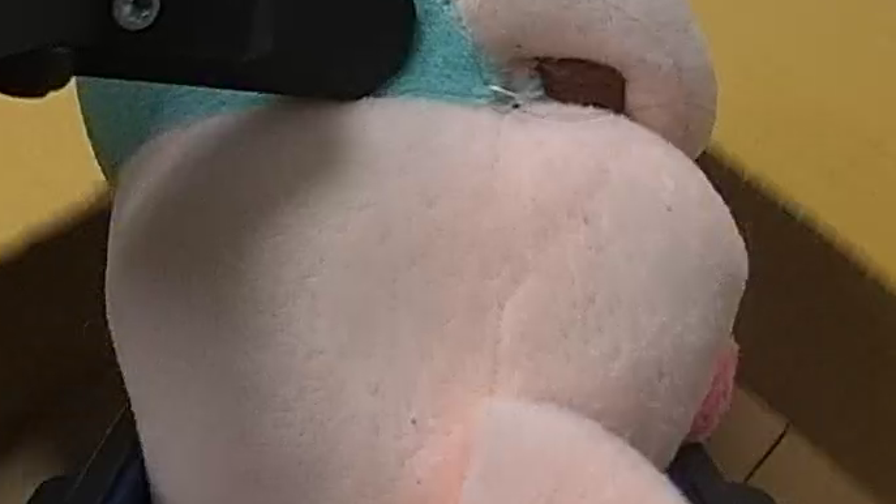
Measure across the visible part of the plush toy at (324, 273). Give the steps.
True span ≈ 8.1 cm
Opposite edges: (112, 332), (700, 169)
Span in the image = √((700 - 112)² + (332 - 169)²) = 610 px
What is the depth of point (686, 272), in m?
0.095
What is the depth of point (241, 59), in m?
0.084
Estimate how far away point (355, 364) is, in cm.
9.2
